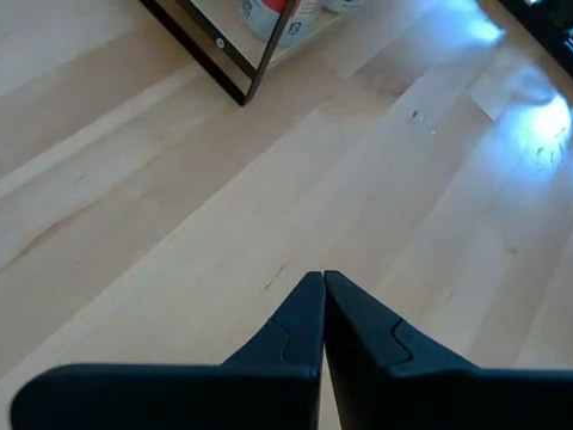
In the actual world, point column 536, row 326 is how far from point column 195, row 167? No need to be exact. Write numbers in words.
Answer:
thirty-four centimetres
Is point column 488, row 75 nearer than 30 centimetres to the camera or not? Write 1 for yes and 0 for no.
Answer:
0
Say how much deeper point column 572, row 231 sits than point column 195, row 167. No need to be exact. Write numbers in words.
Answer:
thirteen centimetres
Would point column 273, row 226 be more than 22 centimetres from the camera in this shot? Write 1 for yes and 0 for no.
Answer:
1
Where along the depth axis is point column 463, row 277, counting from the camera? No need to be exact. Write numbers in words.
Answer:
thirty-four centimetres
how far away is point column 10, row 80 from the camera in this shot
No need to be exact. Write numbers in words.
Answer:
twenty-six centimetres
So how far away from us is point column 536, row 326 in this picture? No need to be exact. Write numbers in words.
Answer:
thirty-six centimetres
